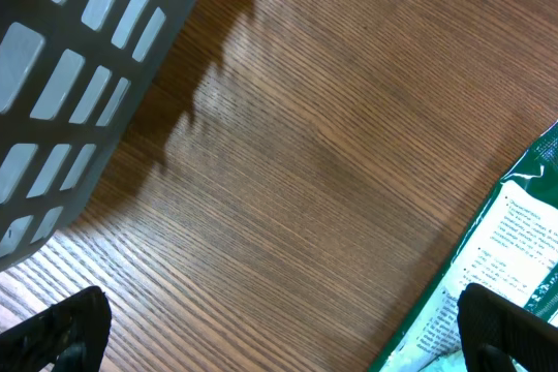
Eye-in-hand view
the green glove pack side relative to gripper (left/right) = right
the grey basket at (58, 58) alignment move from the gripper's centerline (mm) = left: 84 and up: 61
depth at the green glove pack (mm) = 195
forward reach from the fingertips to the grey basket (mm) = 62
